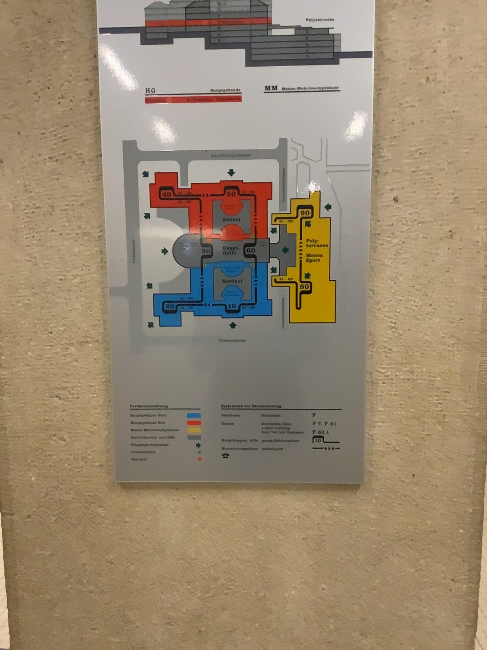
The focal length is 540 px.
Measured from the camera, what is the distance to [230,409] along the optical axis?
899 mm

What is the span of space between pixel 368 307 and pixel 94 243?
1.51ft

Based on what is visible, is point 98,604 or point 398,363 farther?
point 98,604

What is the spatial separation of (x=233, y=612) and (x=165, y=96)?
879 millimetres

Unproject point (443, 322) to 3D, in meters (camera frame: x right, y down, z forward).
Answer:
(0.33, 0.01, 0.88)

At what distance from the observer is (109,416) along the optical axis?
92cm

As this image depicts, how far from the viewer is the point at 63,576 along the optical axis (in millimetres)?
962

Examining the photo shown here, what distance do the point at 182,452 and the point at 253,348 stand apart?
22cm

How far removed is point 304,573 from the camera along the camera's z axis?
3.09 ft

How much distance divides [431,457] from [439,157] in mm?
490

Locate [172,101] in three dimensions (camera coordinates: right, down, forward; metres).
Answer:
(-0.11, -0.34, 0.85)

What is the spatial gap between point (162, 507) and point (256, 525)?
0.54 ft

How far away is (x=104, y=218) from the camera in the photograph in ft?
2.86

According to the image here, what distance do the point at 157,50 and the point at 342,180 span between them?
35cm

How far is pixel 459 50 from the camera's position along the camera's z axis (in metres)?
0.83

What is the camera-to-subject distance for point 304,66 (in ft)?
2.72

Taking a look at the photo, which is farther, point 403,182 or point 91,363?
point 91,363

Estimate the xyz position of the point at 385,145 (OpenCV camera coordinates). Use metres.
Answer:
(0.23, -0.27, 0.85)

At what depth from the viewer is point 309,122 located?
84cm

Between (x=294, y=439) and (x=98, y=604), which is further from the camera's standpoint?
(x=98, y=604)

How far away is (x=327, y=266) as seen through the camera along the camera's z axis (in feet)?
2.84
